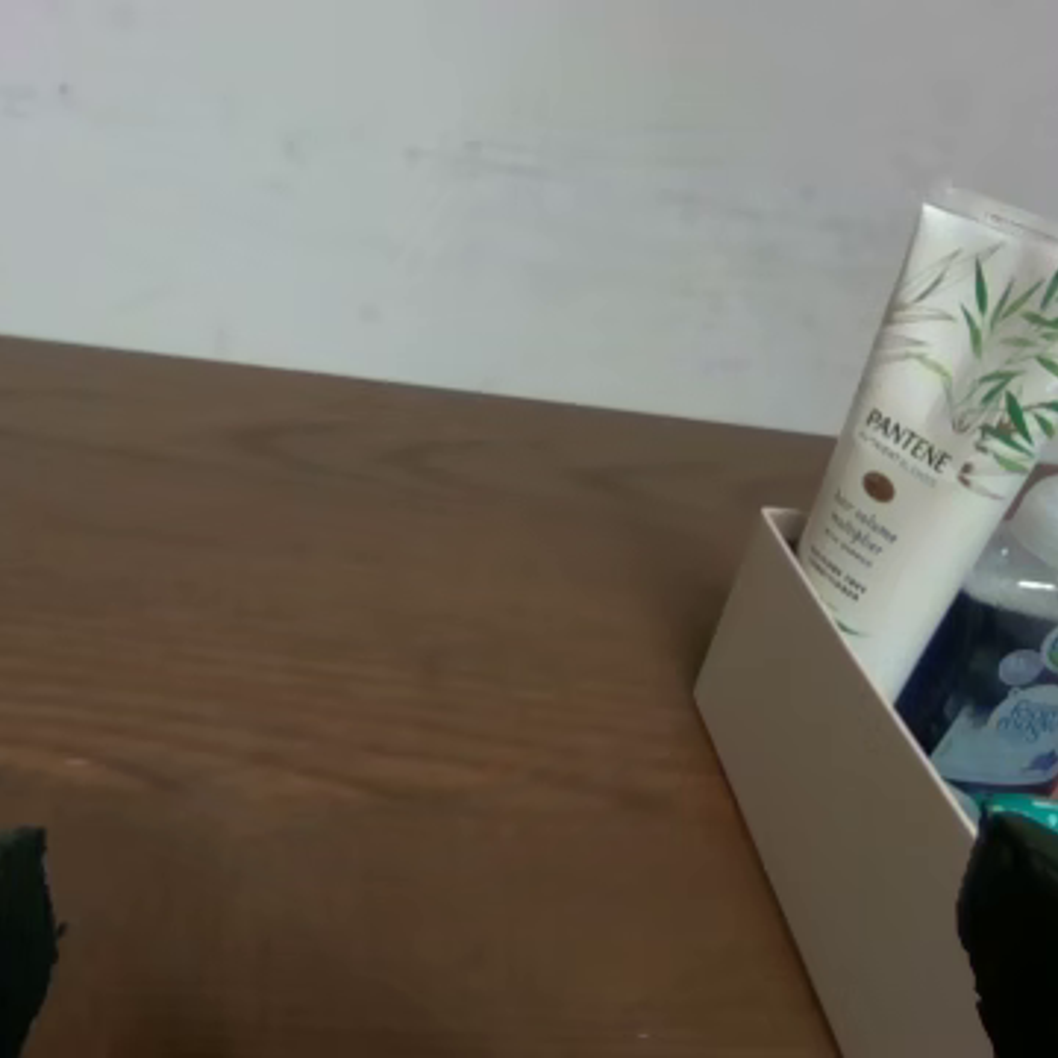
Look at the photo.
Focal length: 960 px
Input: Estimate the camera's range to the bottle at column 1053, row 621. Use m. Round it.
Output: Approx. 0.32 m
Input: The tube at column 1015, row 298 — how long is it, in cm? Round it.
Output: Approx. 13 cm
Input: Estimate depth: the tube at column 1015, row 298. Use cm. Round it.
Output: Approx. 26 cm
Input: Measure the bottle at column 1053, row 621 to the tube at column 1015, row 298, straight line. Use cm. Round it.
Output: Approx. 12 cm
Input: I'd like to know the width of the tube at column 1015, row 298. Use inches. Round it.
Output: Approx. 2 in
